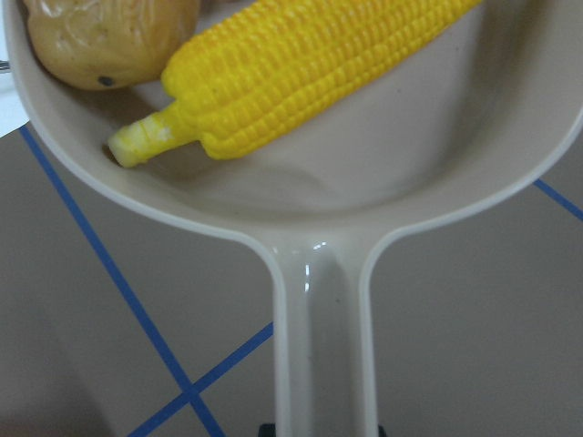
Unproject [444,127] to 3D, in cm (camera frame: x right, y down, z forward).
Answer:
(6.7, -4.1, 18.6)

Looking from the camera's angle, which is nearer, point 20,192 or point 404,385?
point 404,385

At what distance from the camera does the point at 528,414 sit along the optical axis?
0.340 meters

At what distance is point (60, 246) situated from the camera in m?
0.441

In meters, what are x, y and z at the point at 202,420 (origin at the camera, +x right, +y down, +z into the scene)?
(-0.075, 0.167, 0.355)

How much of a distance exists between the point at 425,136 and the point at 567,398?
0.293m

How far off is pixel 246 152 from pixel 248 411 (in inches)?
10.75

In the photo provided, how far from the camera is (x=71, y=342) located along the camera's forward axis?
0.393m

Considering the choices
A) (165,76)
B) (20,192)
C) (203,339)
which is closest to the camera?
(165,76)

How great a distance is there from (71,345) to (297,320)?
346 mm

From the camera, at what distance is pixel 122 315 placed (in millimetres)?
402

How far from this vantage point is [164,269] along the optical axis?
1.382 feet

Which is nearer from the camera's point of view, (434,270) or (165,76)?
(165,76)

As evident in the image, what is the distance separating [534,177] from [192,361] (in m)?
0.325

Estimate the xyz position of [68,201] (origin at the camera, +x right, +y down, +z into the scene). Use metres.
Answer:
(-0.245, -0.021, 0.465)

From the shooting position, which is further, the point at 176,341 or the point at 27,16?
the point at 176,341

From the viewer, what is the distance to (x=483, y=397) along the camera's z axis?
34.8 cm

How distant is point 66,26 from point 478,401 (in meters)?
0.374

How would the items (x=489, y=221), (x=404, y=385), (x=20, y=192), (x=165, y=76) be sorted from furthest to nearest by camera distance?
(x=20, y=192) > (x=489, y=221) > (x=404, y=385) > (x=165, y=76)

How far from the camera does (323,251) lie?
0.440 ft

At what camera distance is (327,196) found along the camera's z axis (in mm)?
177

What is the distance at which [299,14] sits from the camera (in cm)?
14.0

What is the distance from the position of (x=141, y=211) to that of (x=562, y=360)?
376mm
